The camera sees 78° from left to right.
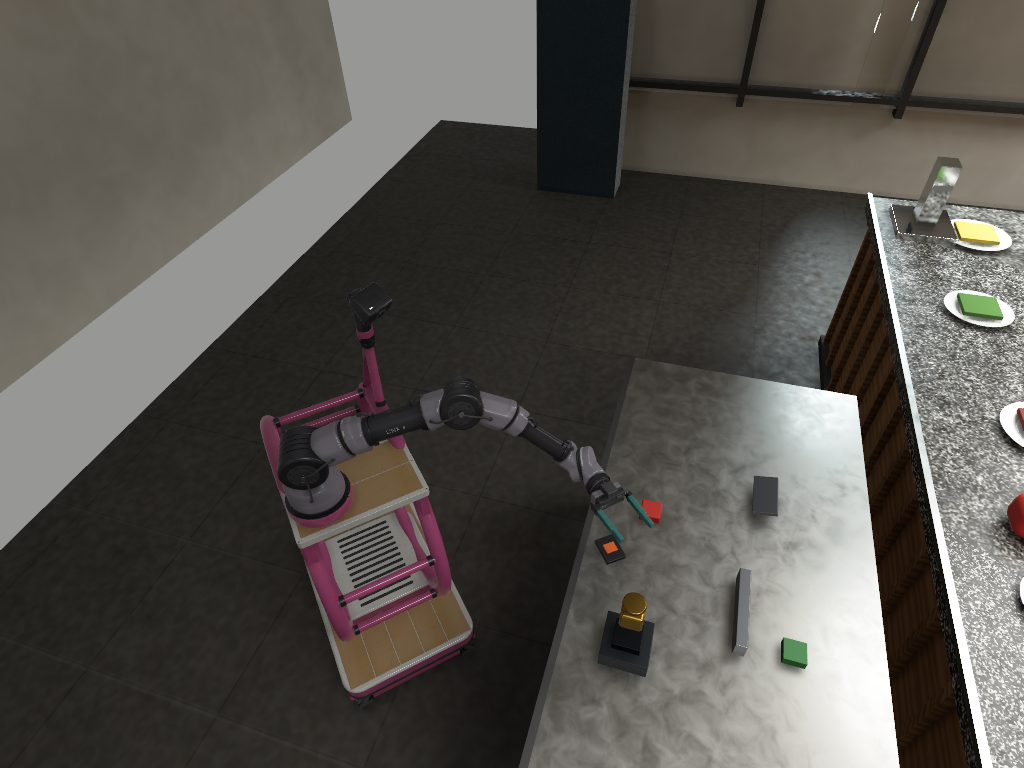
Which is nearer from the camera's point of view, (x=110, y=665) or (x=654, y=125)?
(x=110, y=665)

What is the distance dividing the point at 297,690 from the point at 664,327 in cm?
276.5

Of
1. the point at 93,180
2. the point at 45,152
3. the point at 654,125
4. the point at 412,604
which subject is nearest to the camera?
the point at 412,604

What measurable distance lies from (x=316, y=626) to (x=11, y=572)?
56.77 inches

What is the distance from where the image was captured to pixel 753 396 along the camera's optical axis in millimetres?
2226

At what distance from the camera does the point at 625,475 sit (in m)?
1.99

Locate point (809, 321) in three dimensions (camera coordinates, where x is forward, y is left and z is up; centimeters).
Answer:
(388.3, -184.1, 38.7)

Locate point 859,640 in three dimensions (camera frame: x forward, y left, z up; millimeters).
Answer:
(1584, -877, -647)

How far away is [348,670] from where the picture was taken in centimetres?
222.2

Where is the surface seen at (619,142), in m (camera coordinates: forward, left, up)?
(4.855, -0.832, 1.868)

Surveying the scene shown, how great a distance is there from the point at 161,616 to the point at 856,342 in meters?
3.38

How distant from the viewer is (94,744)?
2248 millimetres

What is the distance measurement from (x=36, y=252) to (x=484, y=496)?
3043mm

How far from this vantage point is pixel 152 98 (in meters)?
4.24

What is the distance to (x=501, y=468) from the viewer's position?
3111mm

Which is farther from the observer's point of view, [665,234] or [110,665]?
[665,234]

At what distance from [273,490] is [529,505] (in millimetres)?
1249

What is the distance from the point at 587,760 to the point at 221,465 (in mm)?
2456

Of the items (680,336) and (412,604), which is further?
(680,336)

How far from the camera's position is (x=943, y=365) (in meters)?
2.23

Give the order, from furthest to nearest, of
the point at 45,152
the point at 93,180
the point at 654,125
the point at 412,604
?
the point at 654,125, the point at 93,180, the point at 45,152, the point at 412,604

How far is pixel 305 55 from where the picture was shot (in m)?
5.67

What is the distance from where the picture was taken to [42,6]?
136.38 inches
